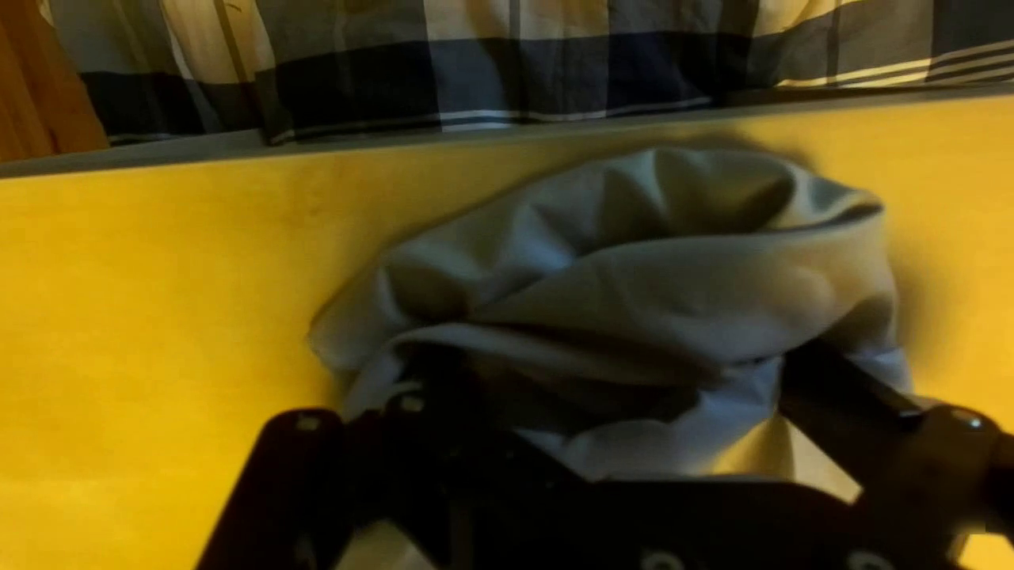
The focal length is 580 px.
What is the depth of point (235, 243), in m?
0.156
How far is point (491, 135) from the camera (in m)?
0.143
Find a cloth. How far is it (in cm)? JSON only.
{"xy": [624, 287], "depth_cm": 12.6}
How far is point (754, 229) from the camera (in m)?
0.132
